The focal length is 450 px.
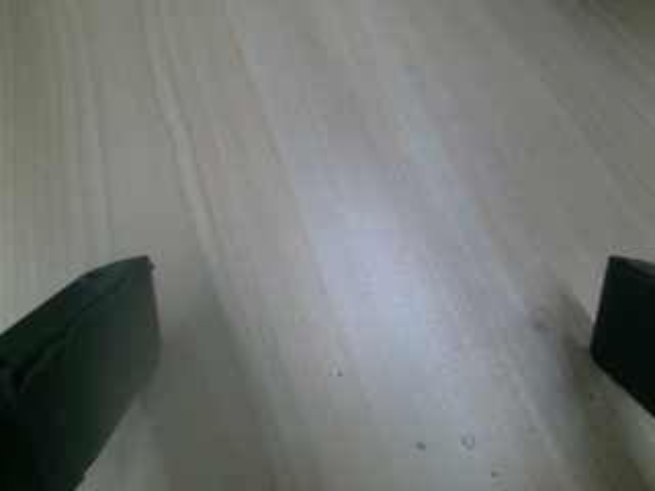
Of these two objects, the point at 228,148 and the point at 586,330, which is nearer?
the point at 586,330

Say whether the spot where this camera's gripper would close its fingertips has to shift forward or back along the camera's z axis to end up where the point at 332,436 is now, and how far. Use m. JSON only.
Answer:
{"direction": "back", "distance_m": 0.025}

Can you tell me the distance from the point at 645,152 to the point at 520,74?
41mm

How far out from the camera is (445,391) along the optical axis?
9.1cm

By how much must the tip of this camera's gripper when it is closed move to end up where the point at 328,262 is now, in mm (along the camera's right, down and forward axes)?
(-10, -2, -7)

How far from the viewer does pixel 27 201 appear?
114 millimetres

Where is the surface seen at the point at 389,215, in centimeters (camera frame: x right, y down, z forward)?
(1.6, -0.7, 11.0)

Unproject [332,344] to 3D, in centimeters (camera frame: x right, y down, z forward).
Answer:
(0.1, 2.1, 9.6)

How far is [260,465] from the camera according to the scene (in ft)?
0.280

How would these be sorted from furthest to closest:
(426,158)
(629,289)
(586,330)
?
(426,158) > (586,330) > (629,289)

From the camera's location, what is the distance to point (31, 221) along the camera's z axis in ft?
0.364

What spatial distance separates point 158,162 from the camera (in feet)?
0.390

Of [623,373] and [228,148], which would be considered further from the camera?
[228,148]

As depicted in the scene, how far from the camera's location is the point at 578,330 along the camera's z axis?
96 mm

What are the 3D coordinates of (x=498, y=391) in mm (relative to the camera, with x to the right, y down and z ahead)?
(35, 30, 91)

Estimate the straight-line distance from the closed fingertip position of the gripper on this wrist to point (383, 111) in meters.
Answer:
0.047

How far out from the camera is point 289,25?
144mm

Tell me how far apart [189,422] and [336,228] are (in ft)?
0.175

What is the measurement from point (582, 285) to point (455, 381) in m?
0.039

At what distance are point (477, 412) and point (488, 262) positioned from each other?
3.4cm

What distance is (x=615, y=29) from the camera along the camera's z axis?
0.141 meters

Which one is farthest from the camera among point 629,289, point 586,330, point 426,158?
point 426,158

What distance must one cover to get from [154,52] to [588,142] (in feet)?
0.429

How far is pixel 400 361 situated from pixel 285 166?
0.058m

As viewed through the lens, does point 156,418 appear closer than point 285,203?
Yes

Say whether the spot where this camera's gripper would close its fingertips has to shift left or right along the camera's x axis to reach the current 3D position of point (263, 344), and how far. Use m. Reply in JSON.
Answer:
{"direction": "left", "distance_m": 0.025}

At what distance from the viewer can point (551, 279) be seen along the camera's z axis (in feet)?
0.335
